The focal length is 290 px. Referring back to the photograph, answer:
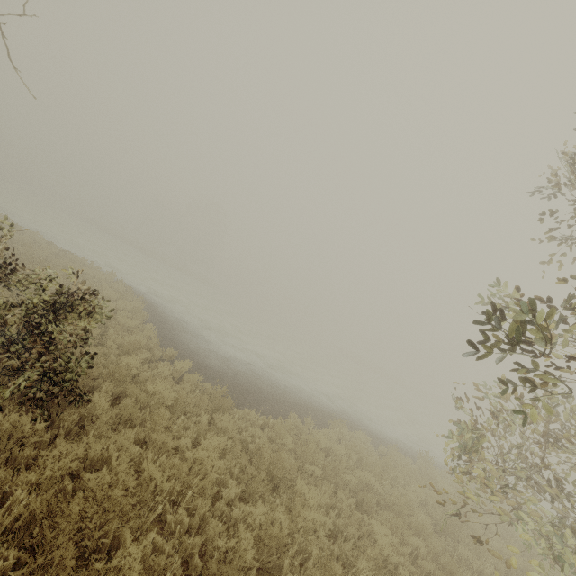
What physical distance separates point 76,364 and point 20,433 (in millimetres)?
1088

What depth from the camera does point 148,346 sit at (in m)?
10.0

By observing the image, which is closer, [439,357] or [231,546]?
[231,546]

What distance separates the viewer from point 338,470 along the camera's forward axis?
8102 mm

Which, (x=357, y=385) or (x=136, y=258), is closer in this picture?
(x=357, y=385)

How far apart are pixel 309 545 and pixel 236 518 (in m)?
1.36

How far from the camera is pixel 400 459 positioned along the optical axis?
11328mm

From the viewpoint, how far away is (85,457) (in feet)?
15.1

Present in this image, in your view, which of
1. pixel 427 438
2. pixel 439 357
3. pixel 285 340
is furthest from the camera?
pixel 439 357

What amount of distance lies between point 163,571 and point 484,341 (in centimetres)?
471

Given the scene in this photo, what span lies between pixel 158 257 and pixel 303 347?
107 feet

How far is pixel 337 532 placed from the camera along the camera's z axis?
6023 millimetres

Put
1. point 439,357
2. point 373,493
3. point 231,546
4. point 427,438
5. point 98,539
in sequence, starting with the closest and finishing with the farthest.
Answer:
1. point 98,539
2. point 231,546
3. point 373,493
4. point 427,438
5. point 439,357

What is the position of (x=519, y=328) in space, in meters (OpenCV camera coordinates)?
(2.15, 0.37, 2.67)

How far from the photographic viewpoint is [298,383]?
1702cm

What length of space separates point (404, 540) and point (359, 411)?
1207 centimetres

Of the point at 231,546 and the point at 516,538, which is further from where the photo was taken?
the point at 516,538

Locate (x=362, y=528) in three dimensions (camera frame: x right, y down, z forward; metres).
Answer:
(1.63, 5.27, 6.31)

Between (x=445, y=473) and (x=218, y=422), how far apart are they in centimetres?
1228

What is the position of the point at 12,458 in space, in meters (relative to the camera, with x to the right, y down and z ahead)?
(-3.83, 2.37, 4.00)

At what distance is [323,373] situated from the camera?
26.7 m

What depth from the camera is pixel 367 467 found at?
30.5ft
